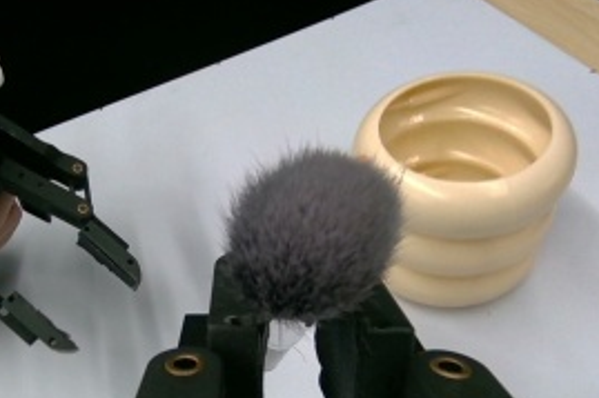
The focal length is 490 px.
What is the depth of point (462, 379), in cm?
6.5
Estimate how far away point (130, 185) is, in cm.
40.9
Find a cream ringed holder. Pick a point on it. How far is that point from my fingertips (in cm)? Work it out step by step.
Where the fingertips would meet: pixel (278, 279), depth ≈ 11.2 cm
Cream ringed holder: pixel (466, 185), depth ≈ 21.1 cm
Forward = object depth - fingertip depth = 21.1 - 11.2 = 9.9 cm
Right of the fingertips ≈ 9.0 cm
Down from the fingertips ≈ -3.5 cm
Distance = √(forward² + right² + down²) = √(9.9² + 9.0² + (-3.5)²) = 13.8 cm
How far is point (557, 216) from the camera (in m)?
0.304
